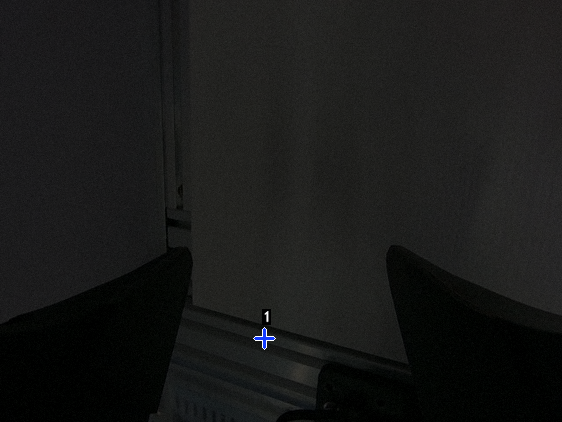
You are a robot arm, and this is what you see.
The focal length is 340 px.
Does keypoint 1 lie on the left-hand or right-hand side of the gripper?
left
